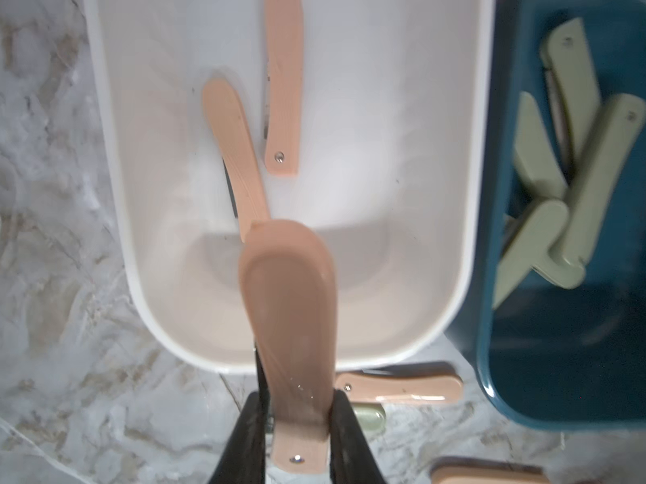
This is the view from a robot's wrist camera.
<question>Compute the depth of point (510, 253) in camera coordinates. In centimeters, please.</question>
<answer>Roughly 18.3cm</answer>
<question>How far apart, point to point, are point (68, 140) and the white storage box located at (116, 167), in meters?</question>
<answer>Roughly 0.094m</answer>
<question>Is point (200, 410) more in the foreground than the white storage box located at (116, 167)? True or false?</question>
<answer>False</answer>
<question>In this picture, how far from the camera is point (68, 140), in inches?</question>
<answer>Roughly 6.3in</answer>
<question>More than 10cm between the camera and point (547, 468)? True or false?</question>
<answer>True</answer>
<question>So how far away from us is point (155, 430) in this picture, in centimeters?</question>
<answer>Roughly 19.6cm</answer>
